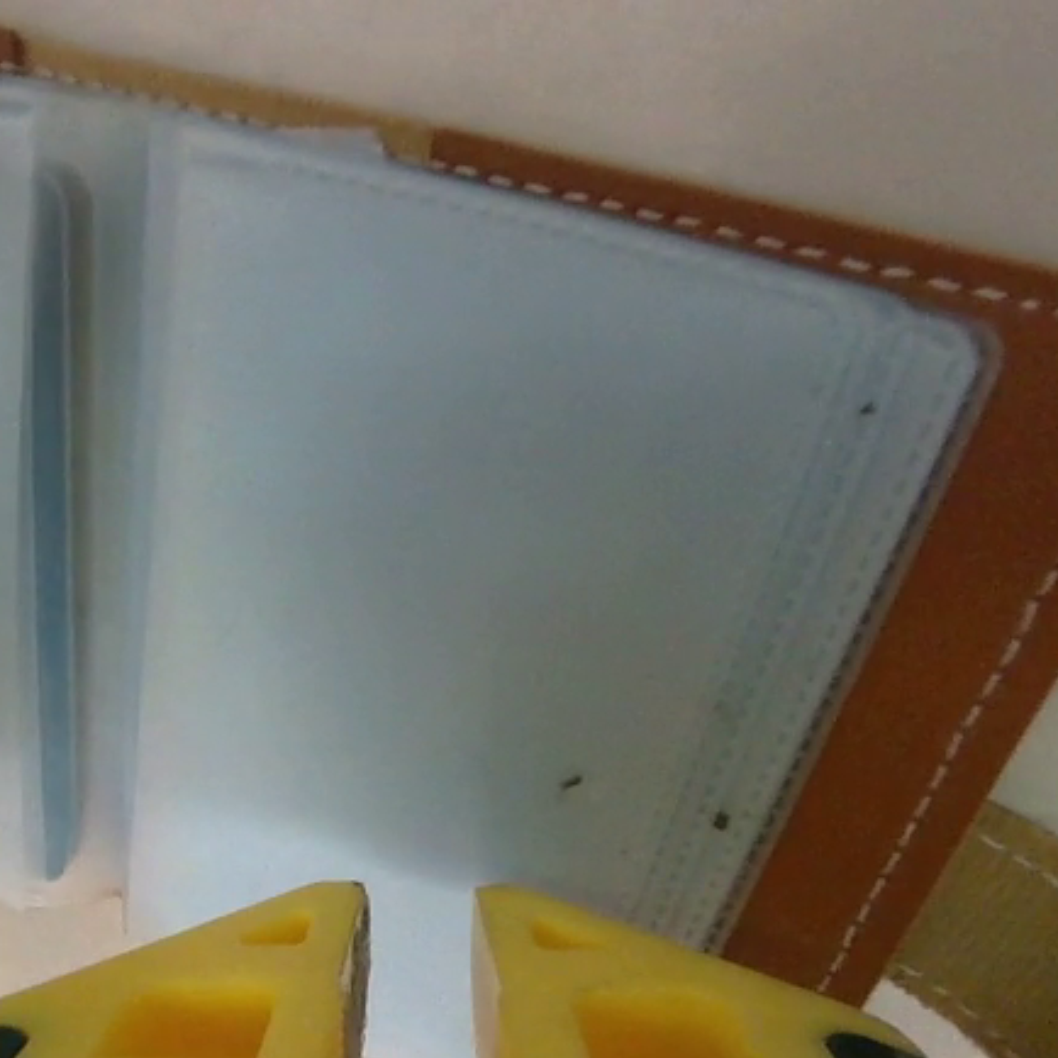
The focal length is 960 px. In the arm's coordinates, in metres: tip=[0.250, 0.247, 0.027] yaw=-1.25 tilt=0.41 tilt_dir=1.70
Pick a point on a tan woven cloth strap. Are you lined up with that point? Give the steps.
Tan woven cloth strap: at (1022, 951)
Spot straight below the gripper: (441, 894)
Offset right in the image: about 0.052 m
Offset up in the image: about 0.006 m, ignoring height (the point only appears below the landing spot because of the viewpoint)
Image right, in the arm's axes = (cos(yaw), sin(yaw)) = (cos(-1.25), sin(-1.25)) = (0.315, -0.949)
Image up, in the arm's axes = (-sin(yaw), cos(yaw)) = (0.949, 0.315)
Move = offset right * image right + offset up * image up = 0.052 * (0.315, -0.949) + 0.006 * (0.949, 0.315) = (0.022, -0.047) m
Goal = tip + move = (0.250, 0.247) + (0.022, -0.047) = (0.272, 0.200) m
Distance to move = sqrt(0.022^2 + (-0.047)^2) = 0.052 m
Lined up (within 0.02 m)? 0.052 >= 0.02, so no
